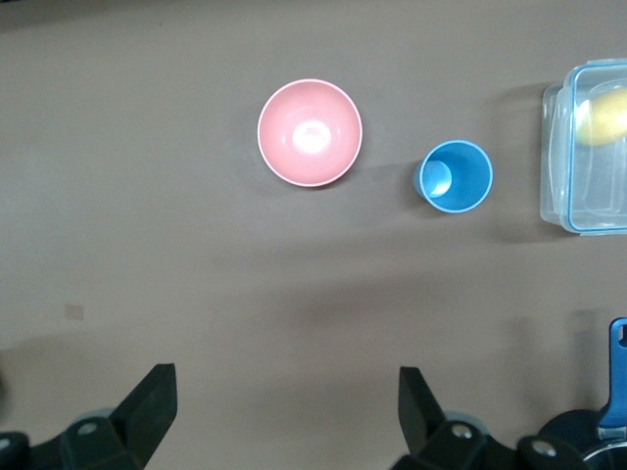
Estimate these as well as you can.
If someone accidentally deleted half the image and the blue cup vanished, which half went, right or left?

right

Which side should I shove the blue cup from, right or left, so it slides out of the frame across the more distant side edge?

right

